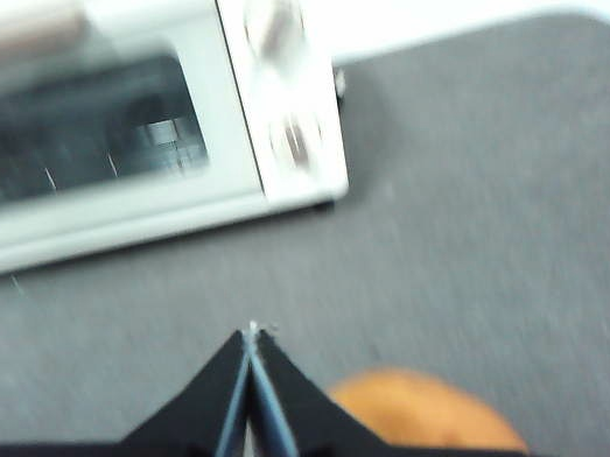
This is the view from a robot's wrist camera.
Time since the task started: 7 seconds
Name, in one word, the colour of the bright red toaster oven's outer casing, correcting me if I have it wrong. White
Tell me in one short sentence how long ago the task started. The task started 7 seconds ago.
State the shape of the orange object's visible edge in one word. Curved
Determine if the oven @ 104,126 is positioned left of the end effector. yep
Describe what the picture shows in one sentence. A blurry view from above a gripper shows a white toaster oven with knobs on a dark grey surface, with part of a rounded orange object near the bottom edge.
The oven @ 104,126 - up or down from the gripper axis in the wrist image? up
